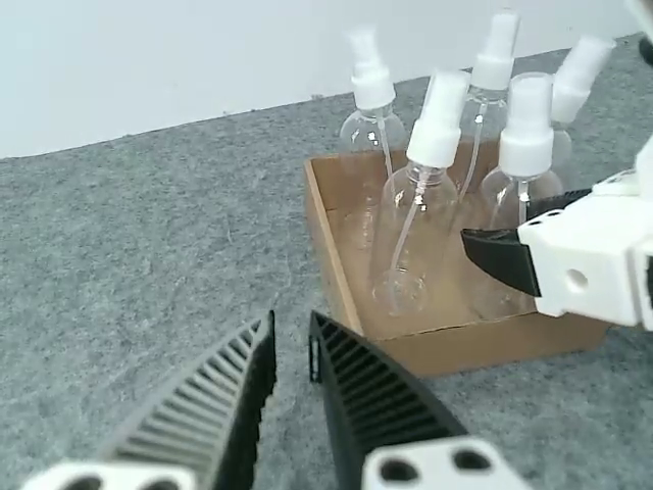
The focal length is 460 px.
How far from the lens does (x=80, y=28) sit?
1.225 ft

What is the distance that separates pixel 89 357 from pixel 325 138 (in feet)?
0.796

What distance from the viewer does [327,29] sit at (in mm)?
430

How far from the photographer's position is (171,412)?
88 millimetres

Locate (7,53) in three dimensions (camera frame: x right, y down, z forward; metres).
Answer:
(-0.256, -0.158, 0.369)

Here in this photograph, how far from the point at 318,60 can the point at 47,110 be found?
0.249 metres

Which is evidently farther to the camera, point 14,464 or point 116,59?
point 116,59

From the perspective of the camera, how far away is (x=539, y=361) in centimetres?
25.0

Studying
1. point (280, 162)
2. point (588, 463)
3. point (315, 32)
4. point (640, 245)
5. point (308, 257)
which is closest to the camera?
point (640, 245)

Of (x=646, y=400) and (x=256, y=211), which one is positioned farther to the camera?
(x=256, y=211)

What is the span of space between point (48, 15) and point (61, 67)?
1.62 inches

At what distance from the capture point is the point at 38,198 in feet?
1.157

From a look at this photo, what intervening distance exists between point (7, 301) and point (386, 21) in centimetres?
38.9

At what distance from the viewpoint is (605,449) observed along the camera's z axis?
0.719ft

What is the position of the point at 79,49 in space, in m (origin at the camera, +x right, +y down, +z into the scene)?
(-0.205, -0.166, 0.383)

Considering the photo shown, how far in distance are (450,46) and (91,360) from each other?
0.435 m

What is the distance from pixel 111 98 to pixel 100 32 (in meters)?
0.056

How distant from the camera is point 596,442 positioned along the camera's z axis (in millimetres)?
222

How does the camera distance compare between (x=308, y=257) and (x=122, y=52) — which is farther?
(x=122, y=52)

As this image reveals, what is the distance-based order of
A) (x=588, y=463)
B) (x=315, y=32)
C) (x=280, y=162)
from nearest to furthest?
(x=588, y=463), (x=280, y=162), (x=315, y=32)

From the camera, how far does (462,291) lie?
28.9 cm

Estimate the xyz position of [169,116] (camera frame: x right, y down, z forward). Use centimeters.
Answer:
(-14.9, -12.7, 44.2)

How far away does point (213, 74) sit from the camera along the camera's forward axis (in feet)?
1.404
